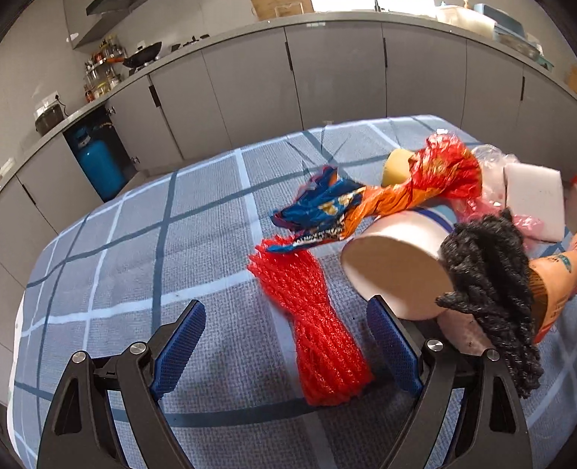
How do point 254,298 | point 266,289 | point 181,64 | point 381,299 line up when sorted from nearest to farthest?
point 381,299, point 266,289, point 254,298, point 181,64

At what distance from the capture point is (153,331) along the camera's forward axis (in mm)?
157

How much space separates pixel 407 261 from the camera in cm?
11.1

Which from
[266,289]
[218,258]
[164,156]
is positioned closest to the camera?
[266,289]

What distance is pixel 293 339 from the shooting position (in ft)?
0.456

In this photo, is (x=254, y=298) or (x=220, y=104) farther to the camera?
(x=220, y=104)

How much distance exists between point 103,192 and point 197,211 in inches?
63.19

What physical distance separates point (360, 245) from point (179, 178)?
29.3cm

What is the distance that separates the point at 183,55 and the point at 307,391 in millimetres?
1371

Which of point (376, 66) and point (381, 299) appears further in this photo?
point (376, 66)

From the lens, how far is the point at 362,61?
0.777m

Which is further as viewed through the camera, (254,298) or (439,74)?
(439,74)

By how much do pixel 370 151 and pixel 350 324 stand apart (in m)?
0.225

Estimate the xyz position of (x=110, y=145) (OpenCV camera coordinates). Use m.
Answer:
(-1.333, -0.676, 1.261)

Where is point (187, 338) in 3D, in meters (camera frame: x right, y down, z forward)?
(-0.045, 0.046, 0.088)

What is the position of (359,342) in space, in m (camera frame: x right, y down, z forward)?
(0.045, 0.068, 0.130)

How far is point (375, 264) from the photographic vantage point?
129 mm

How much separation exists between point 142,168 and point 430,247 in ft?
6.270

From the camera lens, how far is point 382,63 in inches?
29.87

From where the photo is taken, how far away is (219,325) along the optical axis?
155 mm

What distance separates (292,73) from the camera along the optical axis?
0.891 meters

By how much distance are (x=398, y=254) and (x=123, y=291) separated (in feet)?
0.808

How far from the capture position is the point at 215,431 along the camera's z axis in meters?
0.100
